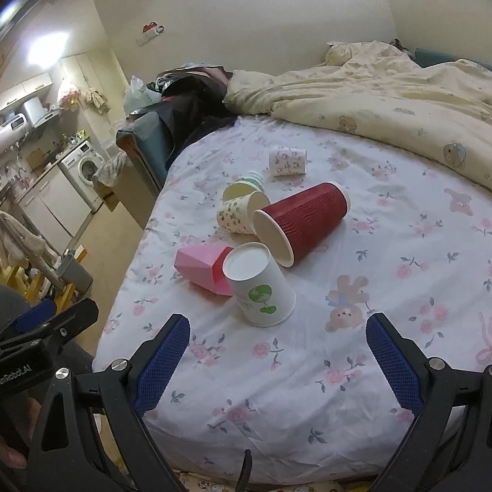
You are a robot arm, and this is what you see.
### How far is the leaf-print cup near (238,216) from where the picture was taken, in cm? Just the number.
34.3

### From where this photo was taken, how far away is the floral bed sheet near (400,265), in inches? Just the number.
10.7

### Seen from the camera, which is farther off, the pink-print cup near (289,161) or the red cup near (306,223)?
pink-print cup

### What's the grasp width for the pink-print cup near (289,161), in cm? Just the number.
7.7

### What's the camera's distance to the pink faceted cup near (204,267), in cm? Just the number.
28.6

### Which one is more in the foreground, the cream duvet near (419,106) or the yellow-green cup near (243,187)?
yellow-green cup

